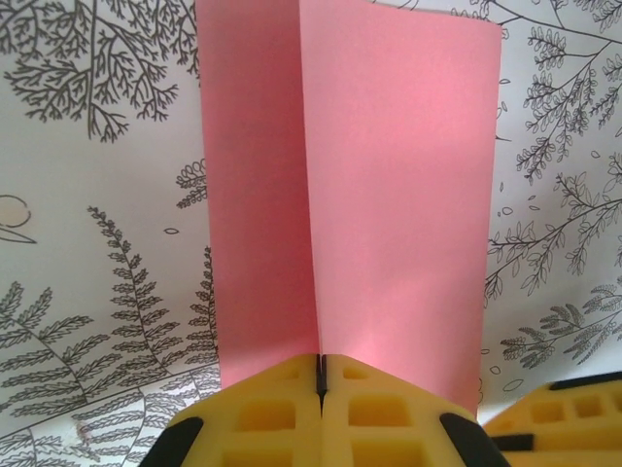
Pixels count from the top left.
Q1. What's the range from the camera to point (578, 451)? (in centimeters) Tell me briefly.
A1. Around 10.4 centimeters.

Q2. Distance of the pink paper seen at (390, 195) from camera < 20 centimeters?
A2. yep

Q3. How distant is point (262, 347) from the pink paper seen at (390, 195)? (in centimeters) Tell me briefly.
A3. It's about 5.9 centimeters.

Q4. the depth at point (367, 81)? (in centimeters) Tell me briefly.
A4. Looks like 10.5 centimeters.

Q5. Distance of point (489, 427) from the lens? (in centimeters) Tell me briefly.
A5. Around 12.9 centimeters.

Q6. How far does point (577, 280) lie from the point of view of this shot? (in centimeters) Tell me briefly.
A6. 16.2 centimeters from the camera.

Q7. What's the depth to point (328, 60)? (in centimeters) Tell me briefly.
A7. 10.0 centimeters or so.

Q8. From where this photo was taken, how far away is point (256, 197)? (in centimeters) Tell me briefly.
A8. I'd say 10.1 centimeters.

